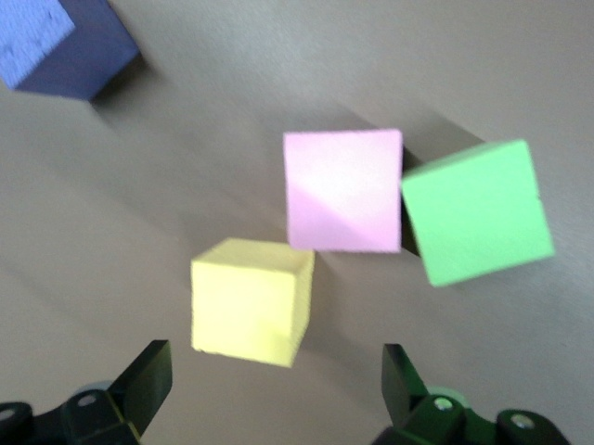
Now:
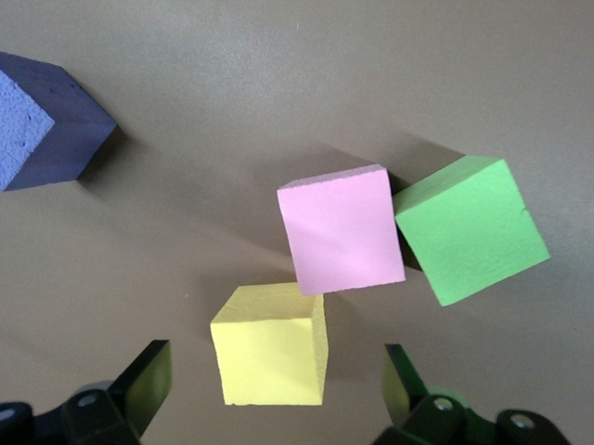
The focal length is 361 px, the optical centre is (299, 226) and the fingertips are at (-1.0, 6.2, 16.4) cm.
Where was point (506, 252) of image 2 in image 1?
[509, 240]
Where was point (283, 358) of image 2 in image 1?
[260, 312]
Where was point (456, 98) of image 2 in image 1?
[486, 81]
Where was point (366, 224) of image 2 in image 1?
[370, 186]
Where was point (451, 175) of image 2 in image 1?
[468, 151]
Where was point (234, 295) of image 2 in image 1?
[222, 243]
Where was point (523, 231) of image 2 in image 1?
[531, 221]
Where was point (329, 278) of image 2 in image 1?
[323, 234]
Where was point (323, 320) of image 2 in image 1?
[308, 284]
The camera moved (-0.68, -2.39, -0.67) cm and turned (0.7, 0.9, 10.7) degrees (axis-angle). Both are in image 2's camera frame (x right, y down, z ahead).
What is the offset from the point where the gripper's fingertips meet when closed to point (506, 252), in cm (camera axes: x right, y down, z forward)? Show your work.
In image 1: (509, 240)
Lens distortion: small
With the camera's turn undone = (509, 240) rotated by (-0.7, -0.9, -10.7) degrees = (501, 206)
Parallax in y = 206 - 252 = -46 px
Pixels from centre = 206 - 226 = -20 px
Depth = (focal length * move down - pixels from centre * move ahead) / parallax = (361 * (-2.39) - (-20) * (-0.67)) / (-46) = (-862.79 - 13.4) / (-46) = -876.19 / (-46) = 19.0 cm
Right of the camera = (x - centre x) * depth / focal length = (506 - 299) * 19.0 / 361 = 10.9 cm
Down from the camera = (y - centre y) * depth / focal length = (252 - 226) * 19.0 / 361 = 1.4 cm
Offset = (right, down, depth) - fingertips = (10.9, 1.4, 19.0) - (-1.0, 6.2, 16.4) = (11.9, -4.8, 2.6) cm
Between the fingers? no
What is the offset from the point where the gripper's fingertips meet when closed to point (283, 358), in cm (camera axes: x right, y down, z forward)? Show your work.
In image 1: (260, 312)
Lens distortion: small
With the camera's turn undone = (260, 312) rotated by (-0.7, -0.9, -10.7) degrees = (271, 323)
Parallax in y = 323 - 358 = -35 px
Pixels from centre = 323 - 226 = 97 px
Depth = (focal length * move down - pixels from centre * move ahead) / parallax = (361 * (-2.39) - 97 * (-0.67)) / (-35) = (-862.79 - (-64.99)) / (-35) = -797.8 / (-35) = 22.8 cm
Right of the camera = (x - centre x) * depth / focal length = (283 - 299) * 22.8 / 361 = -1.0 cm
Down from the camera = (y - centre y) * depth / focal length = (358 - 226) * 22.8 / 361 = 8.3 cm
Offset = (right, down, depth) - fingertips = (-1.0, 8.3, 22.8) - (-1.0, 6.2, 16.4) = (0.0, 2.1, 6.4) cm
Between the fingers? no
